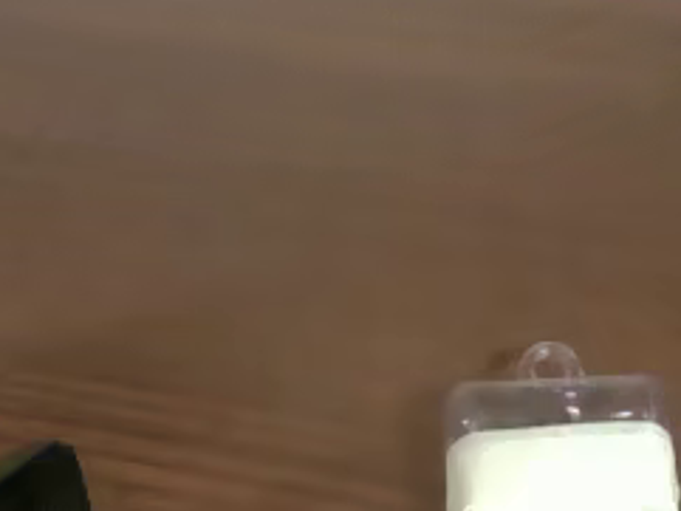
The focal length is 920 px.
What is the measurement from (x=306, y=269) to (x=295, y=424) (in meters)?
0.08

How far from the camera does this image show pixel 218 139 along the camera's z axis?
0.45 m

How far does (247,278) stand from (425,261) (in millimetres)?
70

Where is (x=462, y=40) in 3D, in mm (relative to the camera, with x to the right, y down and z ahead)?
(70, -124, 519)

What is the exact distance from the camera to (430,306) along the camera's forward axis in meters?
0.36

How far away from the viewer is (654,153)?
43.2 cm

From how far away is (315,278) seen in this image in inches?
14.66

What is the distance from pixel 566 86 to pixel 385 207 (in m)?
0.15

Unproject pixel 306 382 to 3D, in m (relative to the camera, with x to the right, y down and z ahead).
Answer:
(-0.010, 0.043, 0.333)

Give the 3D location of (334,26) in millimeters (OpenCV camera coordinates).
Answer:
(-3, -133, 533)

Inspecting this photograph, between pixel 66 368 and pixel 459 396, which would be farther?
pixel 66 368

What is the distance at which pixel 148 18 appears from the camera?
53.7 cm

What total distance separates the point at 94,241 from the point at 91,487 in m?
0.12

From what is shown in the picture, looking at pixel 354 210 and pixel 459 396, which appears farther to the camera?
pixel 354 210

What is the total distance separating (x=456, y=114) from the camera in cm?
46.1

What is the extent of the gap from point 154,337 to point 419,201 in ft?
0.41

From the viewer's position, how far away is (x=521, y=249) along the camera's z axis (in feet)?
1.25

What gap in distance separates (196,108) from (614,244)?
0.22 m

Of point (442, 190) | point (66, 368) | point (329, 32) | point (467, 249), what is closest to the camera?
point (66, 368)

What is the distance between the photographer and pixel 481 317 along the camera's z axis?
13.88 inches

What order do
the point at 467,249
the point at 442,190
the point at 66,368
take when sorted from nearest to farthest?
the point at 66,368 < the point at 467,249 < the point at 442,190

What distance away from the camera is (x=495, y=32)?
1.732ft
